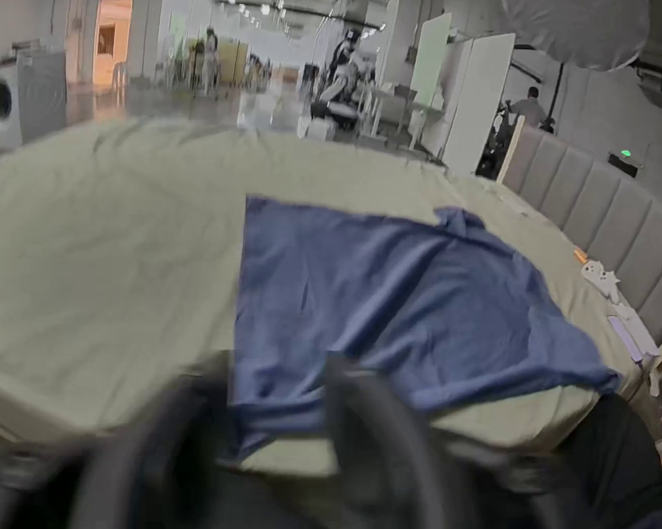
Which is nearer to the camera, would you say: the spot at (273, 217) or the spot at (248, 284)?
=> the spot at (248, 284)
Of the two, the spot at (36, 319) and the spot at (54, 267), which one is farther back?
=> the spot at (54, 267)
the spot at (514, 190) or the spot at (321, 118) nearer to camera
=> the spot at (514, 190)
Give the 3D distance separating the spot at (233, 179) and the spot at (321, 118).
=> around 370.7 centimeters
Could you estimate how far the spot at (233, 179) is from the camera?
=> around 60.5 centimeters
How distant is the spot at (248, 284) from the spot at (514, 190)?
=> around 142.6 centimeters
